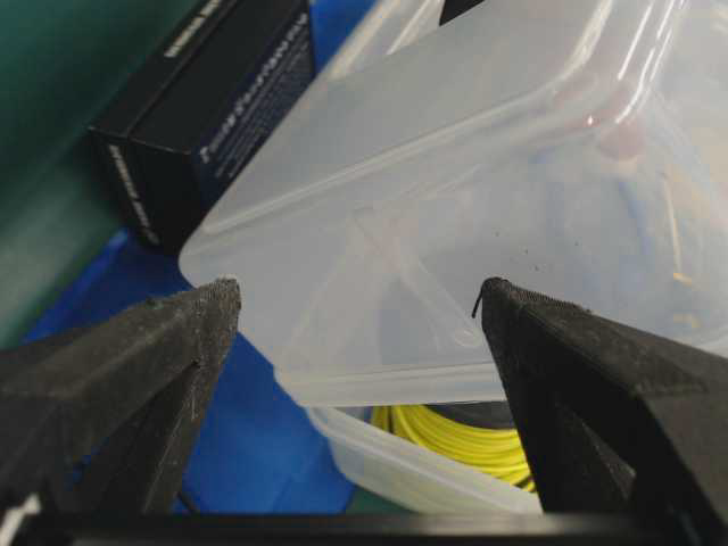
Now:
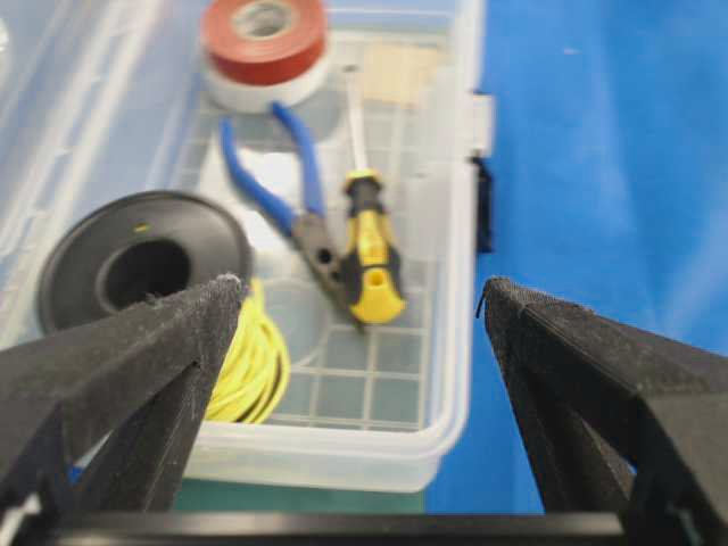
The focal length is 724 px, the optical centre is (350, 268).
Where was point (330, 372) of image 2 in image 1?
hidden
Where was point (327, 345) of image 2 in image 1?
hidden
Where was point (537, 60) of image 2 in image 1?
out of view
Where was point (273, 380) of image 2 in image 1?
hidden
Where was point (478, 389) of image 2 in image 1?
out of view
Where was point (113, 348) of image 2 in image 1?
on the gripper
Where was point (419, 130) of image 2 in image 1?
out of view
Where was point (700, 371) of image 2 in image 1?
on the gripper
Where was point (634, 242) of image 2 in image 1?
out of view
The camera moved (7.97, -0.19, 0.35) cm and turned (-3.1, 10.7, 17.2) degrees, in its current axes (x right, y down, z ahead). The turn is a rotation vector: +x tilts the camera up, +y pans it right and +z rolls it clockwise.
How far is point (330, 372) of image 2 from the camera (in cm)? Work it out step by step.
In image 1: hidden, so can't triangulate
Depth ≈ 33.3 cm
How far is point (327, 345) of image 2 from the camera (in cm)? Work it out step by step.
In image 1: hidden, so can't triangulate
Depth ≈ 34.1 cm
